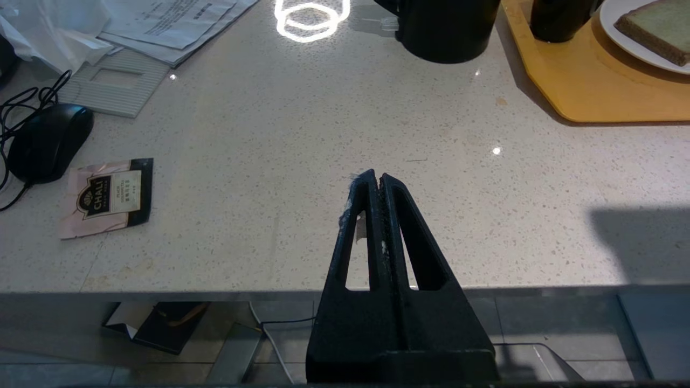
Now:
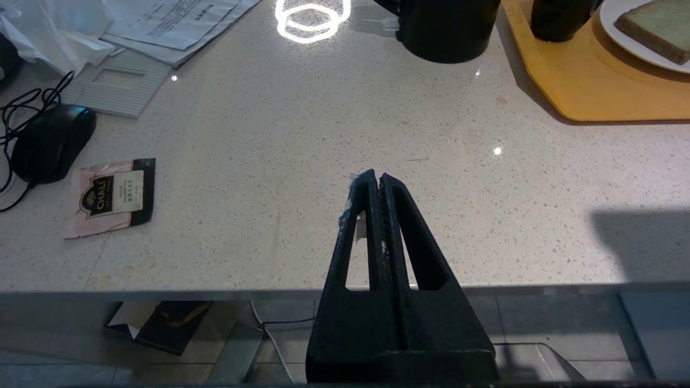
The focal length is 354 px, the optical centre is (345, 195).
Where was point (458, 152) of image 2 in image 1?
[457, 153]
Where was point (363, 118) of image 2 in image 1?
[362, 118]
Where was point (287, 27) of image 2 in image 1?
[286, 26]
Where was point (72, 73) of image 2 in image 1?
[69, 72]
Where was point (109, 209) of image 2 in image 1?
[106, 209]
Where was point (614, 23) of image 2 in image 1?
[615, 25]
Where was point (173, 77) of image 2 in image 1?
[172, 77]
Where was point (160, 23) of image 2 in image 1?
[159, 22]
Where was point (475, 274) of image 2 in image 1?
[474, 275]
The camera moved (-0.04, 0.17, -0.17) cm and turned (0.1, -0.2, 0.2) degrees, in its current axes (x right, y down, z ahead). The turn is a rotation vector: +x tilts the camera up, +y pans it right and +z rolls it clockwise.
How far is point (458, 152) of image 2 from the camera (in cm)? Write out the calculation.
Same point in image 1: (457, 153)
Lens distortion: small
With the camera's turn undone = (457, 153) rotated by (-0.1, 0.2, -0.2) degrees = (458, 153)
Parallax in y = 153 − 152 = 1 px, too small to triangulate
Estimated depth ≈ 42.0 cm
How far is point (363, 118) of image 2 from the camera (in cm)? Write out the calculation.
Same point in image 1: (362, 118)
Lens distortion: small
With the camera's turn undone = (362, 118) rotated by (-0.1, 0.2, -0.2) degrees = (363, 119)
Parallax in y = 119 − 118 = 1 px, too small to triangulate
Estimated depth ≈ 45.1 cm
